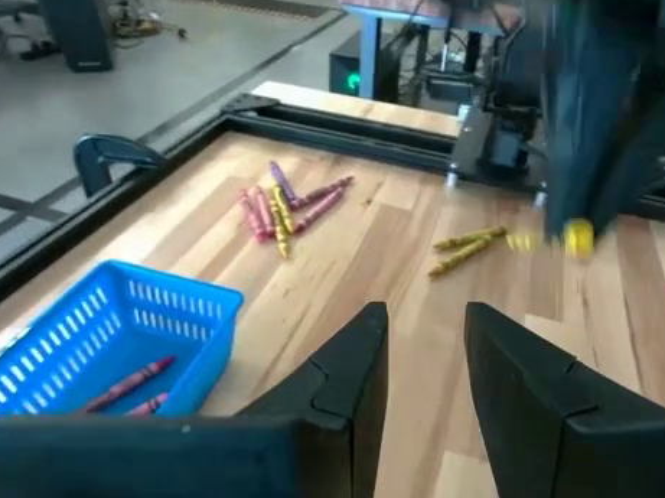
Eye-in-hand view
Looking at this photo, what's the depth of the gold crayon near (449, 243) in cm?
46.9
gap between jaw tips and the blue basket near (134, 315) in cm?
31.8
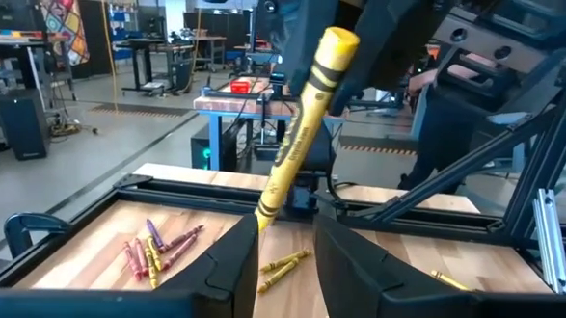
Looking at this photo, what's the depth of the yellow crayon near (339, 41) in cm?
7.9
gap between jaw tips and the gold crayon near (288, 268) in cm?
36.6
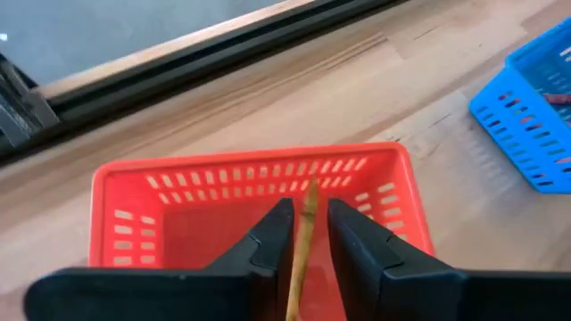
Looking at this photo, what's the depth of the orange basket near (179, 205) in cm?
17.1
gap between jaw tips and the blue basket near (526, 124) in cm?
18.6
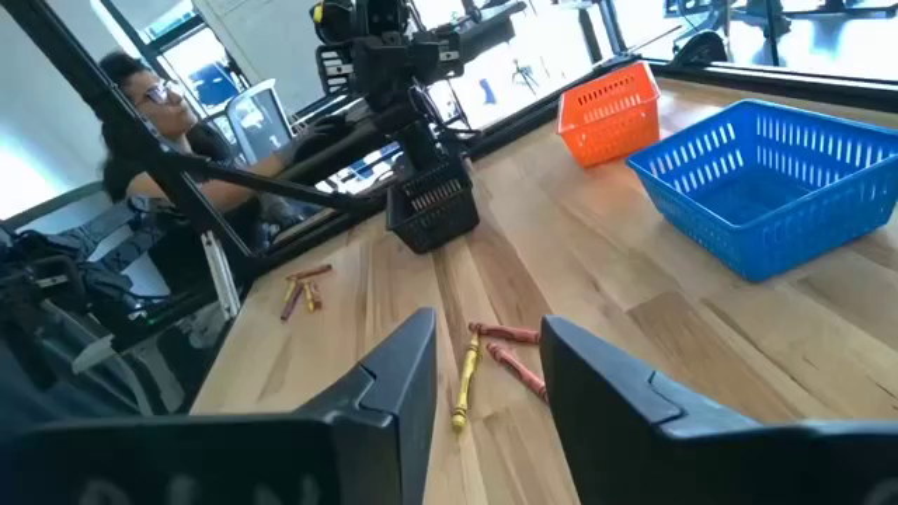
Looking at this photo, what's the depth of the yellow crayon near (459, 413) in cm?
31.3
gap between jaw tips and the blue basket near (768, 181) in cm?
35.4
